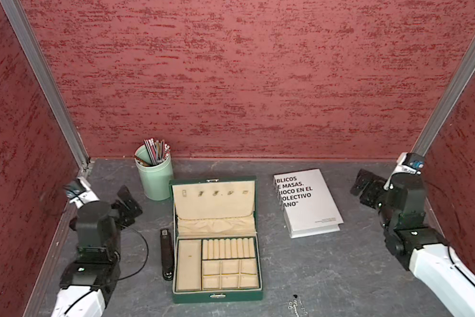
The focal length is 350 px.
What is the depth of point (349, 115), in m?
1.13
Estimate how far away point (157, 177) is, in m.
1.04
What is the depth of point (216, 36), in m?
0.92
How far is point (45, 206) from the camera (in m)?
1.03
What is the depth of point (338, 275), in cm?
95.7
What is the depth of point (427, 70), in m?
1.00
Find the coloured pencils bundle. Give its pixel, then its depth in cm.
(158, 151), 105.7 cm
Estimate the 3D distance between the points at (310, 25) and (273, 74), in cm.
16.5
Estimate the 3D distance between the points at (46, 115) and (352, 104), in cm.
94.1
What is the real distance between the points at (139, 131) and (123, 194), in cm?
51.0
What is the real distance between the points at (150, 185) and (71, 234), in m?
0.28
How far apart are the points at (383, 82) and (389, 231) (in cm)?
57.0
